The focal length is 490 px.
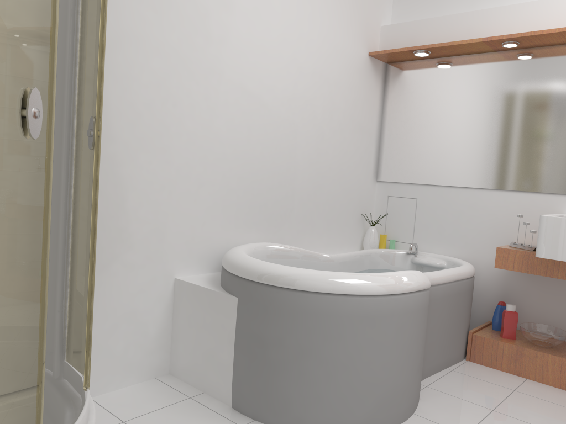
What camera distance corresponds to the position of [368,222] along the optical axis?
3.63m

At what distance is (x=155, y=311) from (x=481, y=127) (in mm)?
2350

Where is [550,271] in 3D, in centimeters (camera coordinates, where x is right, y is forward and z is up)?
(145, 265, -32)

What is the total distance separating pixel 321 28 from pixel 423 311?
6.11ft

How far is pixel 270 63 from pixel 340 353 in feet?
5.40

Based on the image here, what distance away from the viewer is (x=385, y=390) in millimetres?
2022

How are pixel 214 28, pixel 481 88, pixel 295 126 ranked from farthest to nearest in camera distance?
pixel 481 88, pixel 295 126, pixel 214 28

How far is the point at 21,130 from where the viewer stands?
3.37 ft

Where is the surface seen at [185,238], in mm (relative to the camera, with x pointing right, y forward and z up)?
(-485, 2435, -130)

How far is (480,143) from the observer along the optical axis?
10.6 ft

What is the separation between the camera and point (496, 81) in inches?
125

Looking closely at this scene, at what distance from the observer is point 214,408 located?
213cm

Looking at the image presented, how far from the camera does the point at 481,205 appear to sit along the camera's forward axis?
324cm

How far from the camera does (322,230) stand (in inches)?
130

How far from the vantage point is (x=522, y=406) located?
2372 mm

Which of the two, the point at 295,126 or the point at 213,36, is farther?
the point at 295,126

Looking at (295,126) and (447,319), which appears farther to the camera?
(295,126)

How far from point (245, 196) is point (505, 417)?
1668mm

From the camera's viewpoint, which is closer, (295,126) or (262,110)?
(262,110)

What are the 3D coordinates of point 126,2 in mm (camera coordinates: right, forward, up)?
(-663, 2073, 887)

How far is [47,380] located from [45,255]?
87 centimetres

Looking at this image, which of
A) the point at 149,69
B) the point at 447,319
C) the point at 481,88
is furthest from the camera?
the point at 481,88

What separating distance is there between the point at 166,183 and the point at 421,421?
1.58 m
